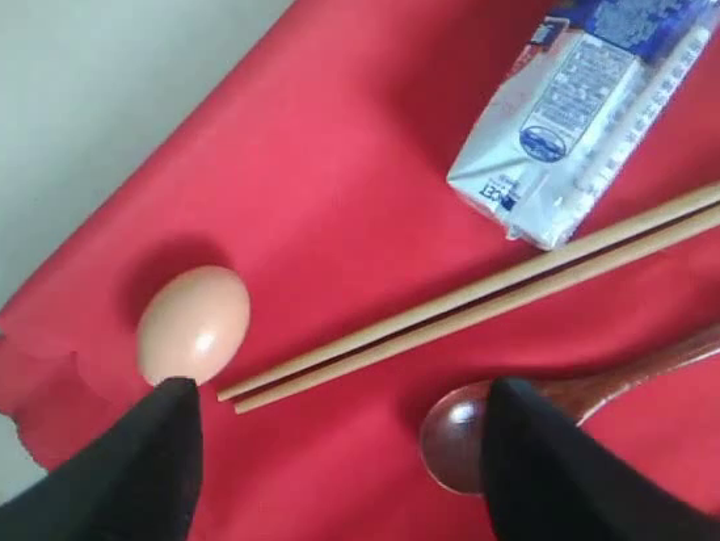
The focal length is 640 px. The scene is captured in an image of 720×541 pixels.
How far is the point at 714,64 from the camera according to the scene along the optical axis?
24.2 centimetres

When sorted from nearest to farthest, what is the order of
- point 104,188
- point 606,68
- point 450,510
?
1. point 606,68
2. point 450,510
3. point 104,188

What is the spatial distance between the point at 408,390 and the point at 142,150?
177 mm

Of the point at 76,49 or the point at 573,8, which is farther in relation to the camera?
the point at 76,49

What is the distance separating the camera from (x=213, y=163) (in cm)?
28.2

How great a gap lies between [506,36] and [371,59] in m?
0.06

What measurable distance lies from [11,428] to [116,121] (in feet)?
0.54

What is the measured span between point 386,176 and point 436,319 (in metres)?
0.06

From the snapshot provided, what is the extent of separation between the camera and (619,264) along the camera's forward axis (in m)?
0.25

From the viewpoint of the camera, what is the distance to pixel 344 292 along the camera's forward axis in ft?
0.91

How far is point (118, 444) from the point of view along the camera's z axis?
0.09m

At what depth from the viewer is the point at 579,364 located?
9.90 inches

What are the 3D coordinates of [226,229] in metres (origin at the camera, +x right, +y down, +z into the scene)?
(-0.060, -0.019, 0.287)

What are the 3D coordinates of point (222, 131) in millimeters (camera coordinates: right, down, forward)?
(-60, -61, 279)

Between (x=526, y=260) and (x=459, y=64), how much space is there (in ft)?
0.28

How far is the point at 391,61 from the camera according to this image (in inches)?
10.66

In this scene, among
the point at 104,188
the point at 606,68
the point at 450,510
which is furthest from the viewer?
the point at 104,188

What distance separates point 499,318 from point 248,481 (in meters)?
0.13

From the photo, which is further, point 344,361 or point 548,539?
point 344,361

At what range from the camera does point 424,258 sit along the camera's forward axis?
0.883 feet

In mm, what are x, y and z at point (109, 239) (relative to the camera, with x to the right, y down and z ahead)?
(-112, -14, 286)

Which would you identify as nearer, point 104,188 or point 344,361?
point 344,361

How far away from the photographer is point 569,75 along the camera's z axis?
0.21 m
